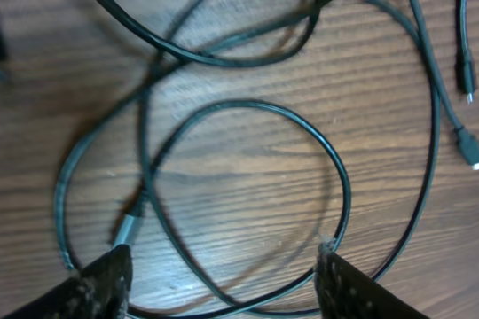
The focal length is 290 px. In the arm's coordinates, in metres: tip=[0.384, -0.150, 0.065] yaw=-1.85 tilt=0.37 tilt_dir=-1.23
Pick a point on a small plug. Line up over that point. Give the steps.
Small plug: pixel (472, 151)
Where the gripper would land: (186, 189)
Gap right in the image ≈ 0.222 m
Gap up in the image ≈ 0.011 m
Image right, in the arm's axes = (cos(yaw), sin(yaw)) = (cos(-1.85), sin(-1.85)) = (-0.276, -0.961)
Image up, in the arm's axes = (-sin(yaw), cos(yaw)) = (0.961, -0.276)
Move = gap right × image right + gap up × image up = 0.222 × (-0.276, -0.961) + 0.011 × (0.961, -0.276) = (-0.051, -0.216) m
Goal = tip + move = (0.384, -0.150) + (-0.051, -0.216) = (0.333, -0.366) m
Distance to move = √((-0.051)² + (-0.216)²) = 0.222 m
Already lined up (within 0.02 m)? 0.222 ≥ 0.02, so no
